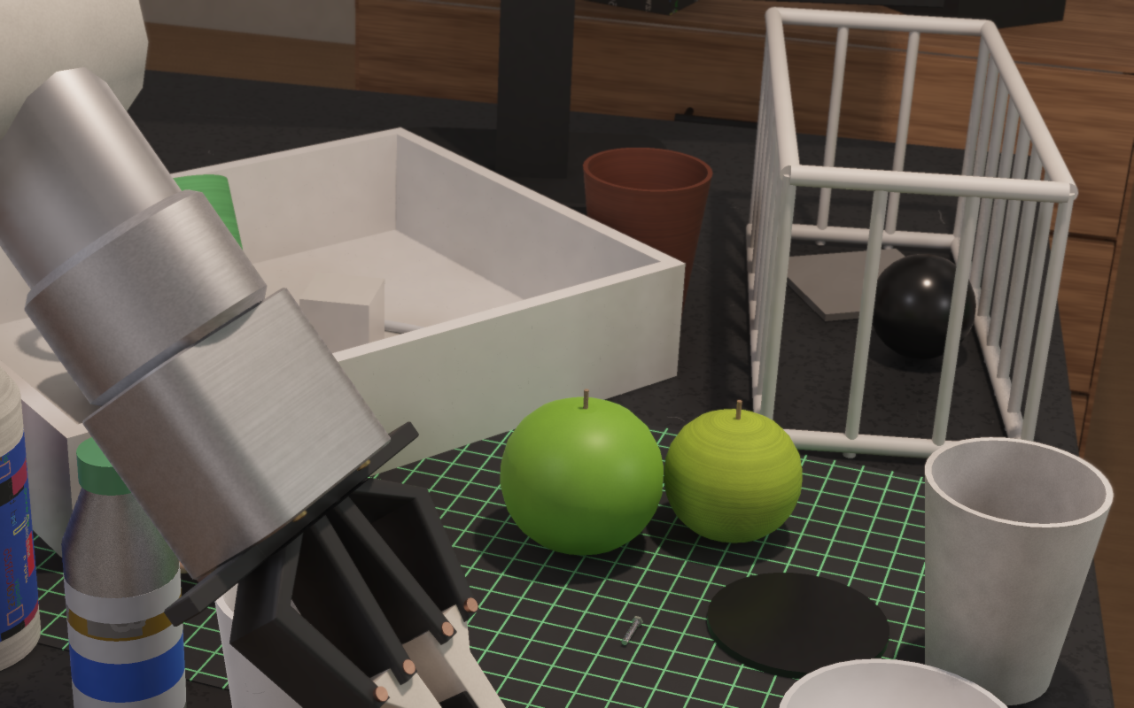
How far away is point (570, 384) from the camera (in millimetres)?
1124

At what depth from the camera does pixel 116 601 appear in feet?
2.555

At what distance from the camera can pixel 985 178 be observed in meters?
1.020

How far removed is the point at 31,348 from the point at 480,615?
1.299 feet

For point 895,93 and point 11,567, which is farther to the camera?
point 895,93

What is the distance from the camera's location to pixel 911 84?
1.336 metres

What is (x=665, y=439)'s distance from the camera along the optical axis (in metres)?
1.103

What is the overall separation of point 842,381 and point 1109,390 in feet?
6.910

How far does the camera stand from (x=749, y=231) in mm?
1378

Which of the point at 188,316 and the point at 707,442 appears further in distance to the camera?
the point at 707,442

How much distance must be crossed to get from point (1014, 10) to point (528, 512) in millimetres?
1164

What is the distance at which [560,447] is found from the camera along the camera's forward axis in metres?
0.943

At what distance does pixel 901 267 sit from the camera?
3.919 feet

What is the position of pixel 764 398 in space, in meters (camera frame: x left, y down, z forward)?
(-0.111, 0.025, 1.081)

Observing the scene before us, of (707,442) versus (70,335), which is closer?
(70,335)

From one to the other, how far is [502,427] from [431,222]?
0.911ft

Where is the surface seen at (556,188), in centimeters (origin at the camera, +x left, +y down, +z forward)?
(0.8, -12.5, 144.7)
